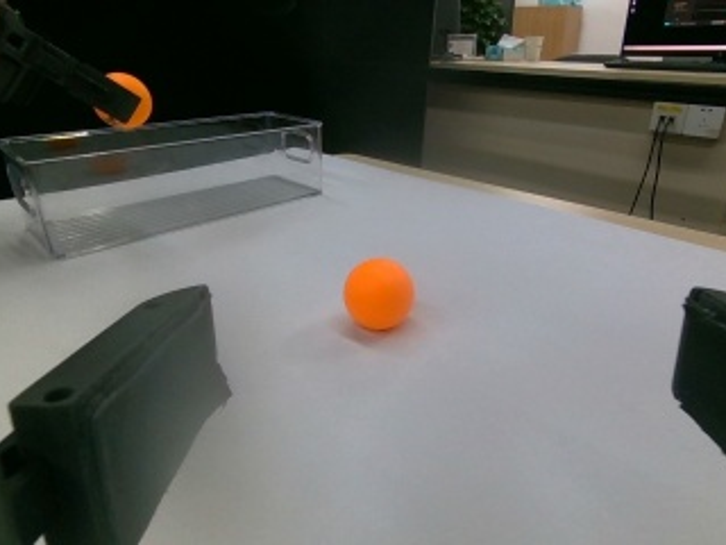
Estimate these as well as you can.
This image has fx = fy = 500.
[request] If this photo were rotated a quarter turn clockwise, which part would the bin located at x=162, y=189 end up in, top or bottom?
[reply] top
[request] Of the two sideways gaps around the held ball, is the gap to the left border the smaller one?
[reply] yes
